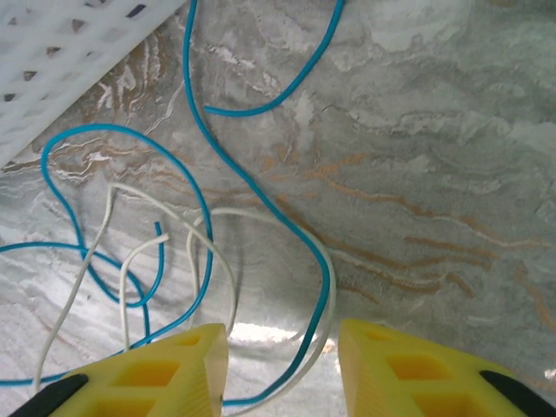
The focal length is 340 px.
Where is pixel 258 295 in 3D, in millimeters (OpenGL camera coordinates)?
(-7, -29, -113)

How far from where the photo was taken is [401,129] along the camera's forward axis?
0.298ft

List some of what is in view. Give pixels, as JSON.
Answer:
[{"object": "white cable", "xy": [233, 291]}, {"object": "blue cable", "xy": [188, 87]}]

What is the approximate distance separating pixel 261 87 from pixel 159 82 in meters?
0.039

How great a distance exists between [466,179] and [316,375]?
0.245 feet

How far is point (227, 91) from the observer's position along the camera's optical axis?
0.108 metres

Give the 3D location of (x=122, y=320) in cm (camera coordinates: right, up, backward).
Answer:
(-6.3, -4.5, -13.5)

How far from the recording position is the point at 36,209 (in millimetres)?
149

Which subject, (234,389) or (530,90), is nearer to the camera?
(530,90)

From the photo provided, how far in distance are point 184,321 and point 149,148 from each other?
0.065 m

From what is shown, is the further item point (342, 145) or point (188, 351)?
point (342, 145)

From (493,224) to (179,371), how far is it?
8.2 cm

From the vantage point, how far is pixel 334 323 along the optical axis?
10.5 cm

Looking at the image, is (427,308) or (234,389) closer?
(427,308)

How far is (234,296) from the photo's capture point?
116 millimetres

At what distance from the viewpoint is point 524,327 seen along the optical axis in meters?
0.086

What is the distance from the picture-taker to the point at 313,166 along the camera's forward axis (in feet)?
0.332

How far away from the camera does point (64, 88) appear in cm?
10.7
